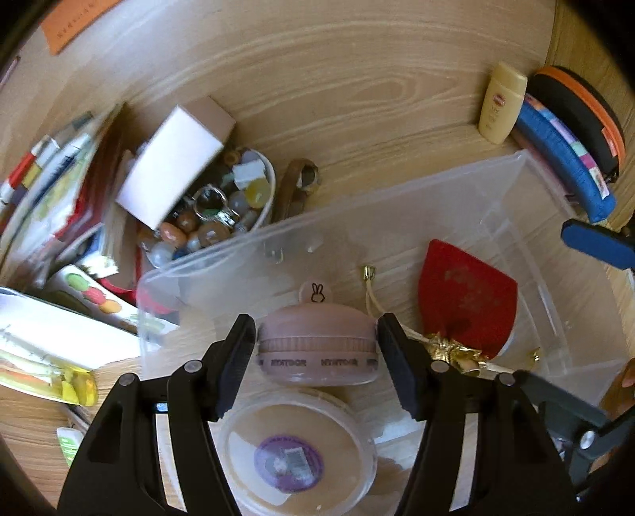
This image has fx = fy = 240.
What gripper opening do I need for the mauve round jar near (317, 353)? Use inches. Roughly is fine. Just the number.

2

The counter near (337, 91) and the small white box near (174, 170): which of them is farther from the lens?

counter

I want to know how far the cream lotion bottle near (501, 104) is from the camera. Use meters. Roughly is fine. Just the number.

0.17

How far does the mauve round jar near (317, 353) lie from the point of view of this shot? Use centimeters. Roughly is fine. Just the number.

9

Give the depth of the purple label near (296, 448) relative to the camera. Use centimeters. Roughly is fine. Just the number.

7

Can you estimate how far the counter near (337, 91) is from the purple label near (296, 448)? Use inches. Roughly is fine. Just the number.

9

